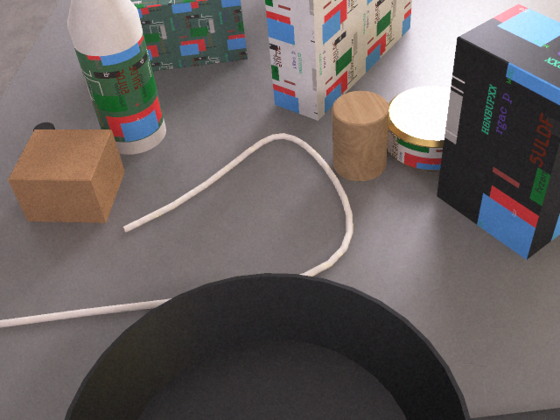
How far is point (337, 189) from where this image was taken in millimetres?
593

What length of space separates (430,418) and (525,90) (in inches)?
8.53

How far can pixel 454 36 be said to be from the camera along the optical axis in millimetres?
752

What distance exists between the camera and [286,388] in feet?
1.520

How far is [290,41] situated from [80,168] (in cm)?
21.5

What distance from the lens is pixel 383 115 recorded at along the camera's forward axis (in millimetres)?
563

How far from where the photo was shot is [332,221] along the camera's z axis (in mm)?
572

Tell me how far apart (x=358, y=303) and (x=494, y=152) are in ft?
0.492

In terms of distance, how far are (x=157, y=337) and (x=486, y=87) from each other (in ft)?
0.922

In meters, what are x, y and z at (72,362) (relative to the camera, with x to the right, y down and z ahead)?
(-0.148, 0.109, 0.494)

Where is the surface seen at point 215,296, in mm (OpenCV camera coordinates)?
(-44, 60, 479)

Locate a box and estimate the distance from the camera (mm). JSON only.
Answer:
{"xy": [68, 176], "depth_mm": 558}

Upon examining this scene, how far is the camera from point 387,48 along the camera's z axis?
0.737 meters

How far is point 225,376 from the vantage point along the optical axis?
0.473 meters

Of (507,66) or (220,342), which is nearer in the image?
(507,66)

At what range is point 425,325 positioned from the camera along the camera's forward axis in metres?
0.495

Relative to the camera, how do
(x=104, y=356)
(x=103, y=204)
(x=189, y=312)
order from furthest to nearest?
1. (x=103, y=204)
2. (x=189, y=312)
3. (x=104, y=356)

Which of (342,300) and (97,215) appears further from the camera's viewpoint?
(97,215)
